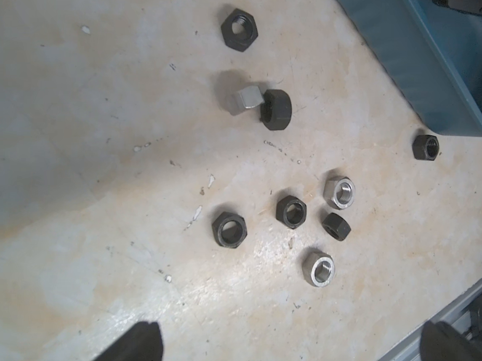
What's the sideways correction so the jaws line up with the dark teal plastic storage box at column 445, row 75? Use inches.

Roughly 4.7 in right.

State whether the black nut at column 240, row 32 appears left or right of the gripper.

Easy: left.

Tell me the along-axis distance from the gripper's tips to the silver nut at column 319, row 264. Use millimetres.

About 111 mm.

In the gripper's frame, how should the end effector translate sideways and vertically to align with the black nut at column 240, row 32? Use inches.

Go 1.1 in left and 3.1 in up.

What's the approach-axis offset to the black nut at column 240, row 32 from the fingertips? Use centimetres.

I'd say 14.4 cm.

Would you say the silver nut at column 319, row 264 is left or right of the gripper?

Easy: right.

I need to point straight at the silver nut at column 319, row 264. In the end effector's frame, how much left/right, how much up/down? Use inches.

You'd move 1.2 in right and 3.2 in down.

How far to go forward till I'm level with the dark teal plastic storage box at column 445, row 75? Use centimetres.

That'd be 15.1 cm.

